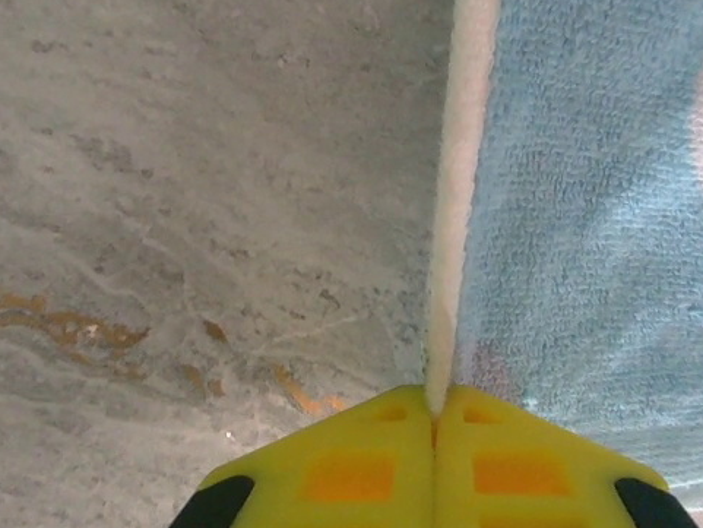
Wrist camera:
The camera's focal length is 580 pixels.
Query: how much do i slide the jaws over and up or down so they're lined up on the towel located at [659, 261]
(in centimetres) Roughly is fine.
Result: right: 4 cm, up: 2 cm
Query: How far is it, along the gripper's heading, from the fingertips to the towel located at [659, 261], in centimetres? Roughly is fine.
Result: ~2 cm
